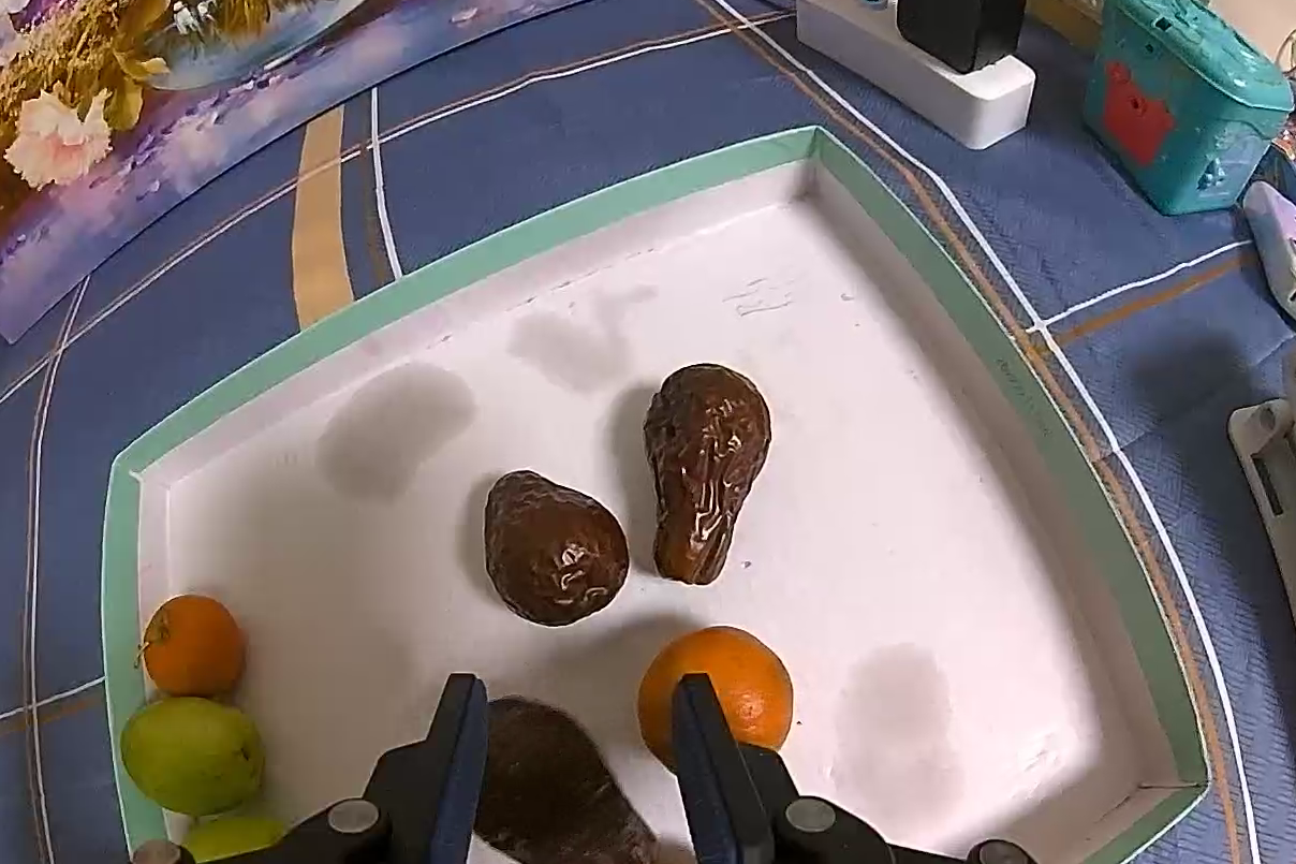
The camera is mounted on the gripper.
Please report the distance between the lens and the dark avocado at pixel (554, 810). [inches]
Roughly 5.3 in from the viewpoint.

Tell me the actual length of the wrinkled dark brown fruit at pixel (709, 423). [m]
My estimate is 0.053 m.

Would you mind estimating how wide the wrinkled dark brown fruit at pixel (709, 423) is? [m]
Looks like 0.027 m.

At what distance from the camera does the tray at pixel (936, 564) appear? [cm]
About 15.6 cm.

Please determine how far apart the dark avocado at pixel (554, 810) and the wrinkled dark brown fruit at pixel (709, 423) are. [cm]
Somewhere around 9.6 cm.

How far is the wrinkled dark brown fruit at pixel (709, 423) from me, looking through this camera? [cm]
15.2 cm.

